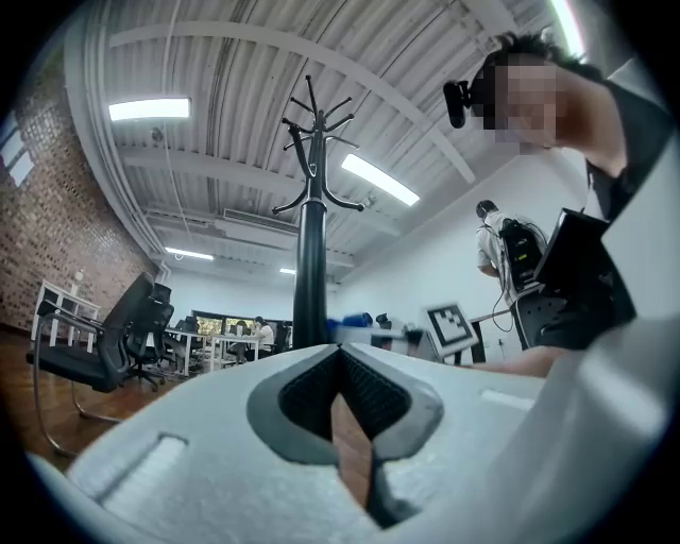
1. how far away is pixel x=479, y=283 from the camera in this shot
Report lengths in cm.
187.4
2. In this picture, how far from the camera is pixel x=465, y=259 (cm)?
208.9
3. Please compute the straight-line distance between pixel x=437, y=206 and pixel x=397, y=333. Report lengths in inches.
122.5
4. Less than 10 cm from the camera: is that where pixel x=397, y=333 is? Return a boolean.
false
